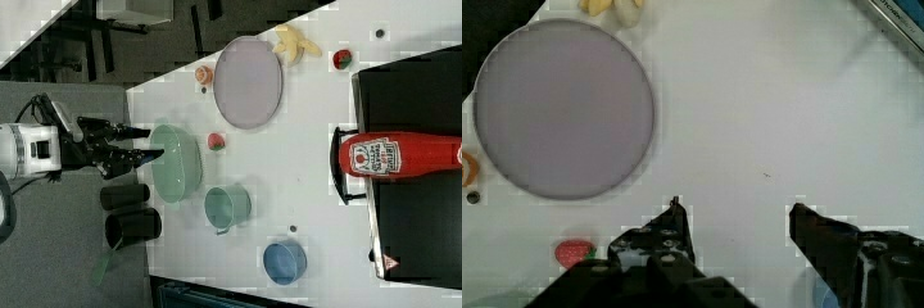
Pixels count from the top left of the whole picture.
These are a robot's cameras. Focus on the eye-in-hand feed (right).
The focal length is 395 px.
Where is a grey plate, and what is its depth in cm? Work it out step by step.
Position in the image: (564, 109)
Edge pixels: (564, 19), (564, 199)
Size in the image = 199 - 19 = 180 px
True size: about 21.7 cm
Distance = focal length * true size / size in the image = 395 * 21.7 / 180 = 47.6 cm
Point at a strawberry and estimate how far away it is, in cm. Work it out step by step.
Position in the image: (574, 252)
Edge pixels: (557, 258), (593, 242)
Size in the image = sqrt((593 - 557)^2 + (258 - 242)^2) = 39 px
True size: about 4.8 cm
Distance = focal length * true size / size in the image = 395 * 4.8 / 39 = 48.6 cm
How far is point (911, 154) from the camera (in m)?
0.523
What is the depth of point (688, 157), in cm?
51.2
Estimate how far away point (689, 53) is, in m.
0.512
